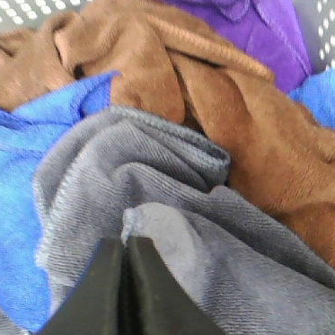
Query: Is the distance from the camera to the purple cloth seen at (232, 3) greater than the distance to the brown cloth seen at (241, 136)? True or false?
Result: True.
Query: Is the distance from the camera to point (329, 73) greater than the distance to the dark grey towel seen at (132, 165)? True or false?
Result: True.
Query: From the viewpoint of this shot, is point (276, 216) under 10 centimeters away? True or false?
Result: False.
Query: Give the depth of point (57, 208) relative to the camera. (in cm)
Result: It's roughly 21.1 centimeters from the lens.
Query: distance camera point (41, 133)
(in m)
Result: Looks like 0.241 meters.
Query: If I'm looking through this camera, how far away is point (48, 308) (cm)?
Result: Point (48, 308) sits about 23.4 centimeters away.
